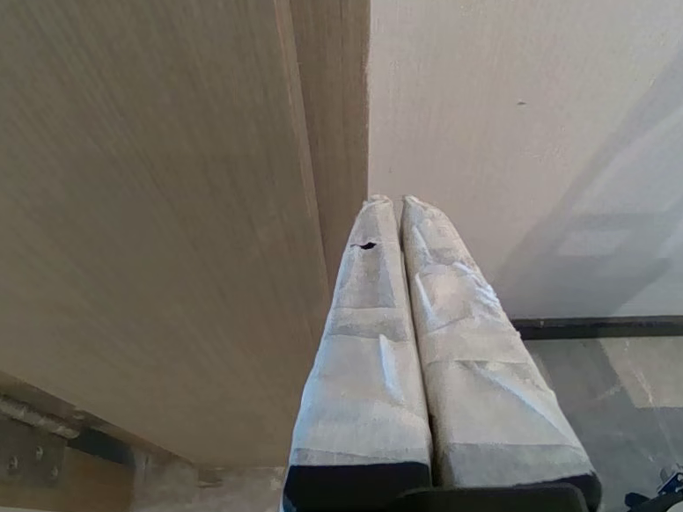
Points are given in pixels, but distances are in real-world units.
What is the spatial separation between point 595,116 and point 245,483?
1.762 feet

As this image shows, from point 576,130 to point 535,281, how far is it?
25.5 centimetres

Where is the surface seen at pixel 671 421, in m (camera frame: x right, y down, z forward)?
(0.393, 0.198, 0.681)

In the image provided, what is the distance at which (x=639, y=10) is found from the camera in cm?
30.0

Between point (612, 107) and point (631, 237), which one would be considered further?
point (631, 237)

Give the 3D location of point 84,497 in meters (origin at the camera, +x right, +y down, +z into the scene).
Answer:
(-0.233, 0.220, 0.527)

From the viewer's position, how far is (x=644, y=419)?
0.683 meters

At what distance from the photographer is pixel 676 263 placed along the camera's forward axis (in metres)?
0.575

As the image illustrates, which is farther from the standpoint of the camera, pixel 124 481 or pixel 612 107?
pixel 124 481

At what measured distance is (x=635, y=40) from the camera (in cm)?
31.8

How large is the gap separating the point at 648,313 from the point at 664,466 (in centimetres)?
17.8

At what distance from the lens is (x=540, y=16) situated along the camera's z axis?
11.94 inches

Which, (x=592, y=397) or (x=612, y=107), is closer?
(x=612, y=107)

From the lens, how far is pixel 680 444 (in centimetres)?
66.8

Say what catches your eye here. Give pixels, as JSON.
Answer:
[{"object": "wood-coloured door", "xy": [47, 141]}]

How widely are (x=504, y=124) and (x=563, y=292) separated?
1.063ft

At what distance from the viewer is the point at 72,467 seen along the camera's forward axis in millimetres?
496

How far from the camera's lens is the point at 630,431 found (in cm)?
67.7
